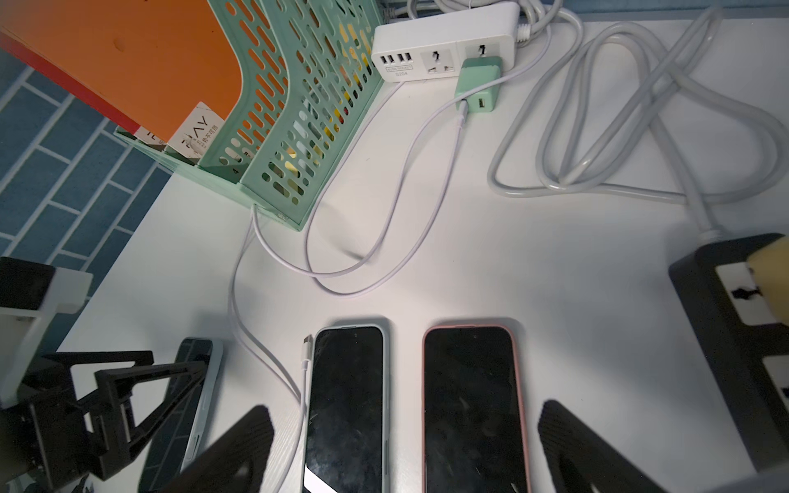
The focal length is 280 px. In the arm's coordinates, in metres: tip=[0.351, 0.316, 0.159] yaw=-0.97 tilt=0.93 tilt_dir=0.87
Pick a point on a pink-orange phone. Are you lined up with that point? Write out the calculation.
Pink-orange phone: pixel (471, 405)
Where the gripper would land if lowered vertically: (458, 398)
Offset right in the picture: about 0.009 m
Offset up in the picture: about -0.004 m
Picture right, in the arm's axes = (cos(yaw), sin(yaw)) = (cos(-0.97), sin(-0.97)) = (0.565, -0.825)
Picture up, in the arm's axes = (-sin(yaw), cos(yaw)) = (0.825, 0.565)
Move = offset right * picture right + offset up * picture up = 0.009 * (0.565, -0.825) + (-0.004) * (0.825, 0.565) = (0.002, -0.010) m
New position = tip + move = (0.351, 0.316) + (0.002, -0.010) = (0.353, 0.306) m
Distance to move = sqrt(0.002^2 + (-0.010)^2) = 0.010 m
Lined up (within 0.02 m)? 0.010 < 0.02, so yes
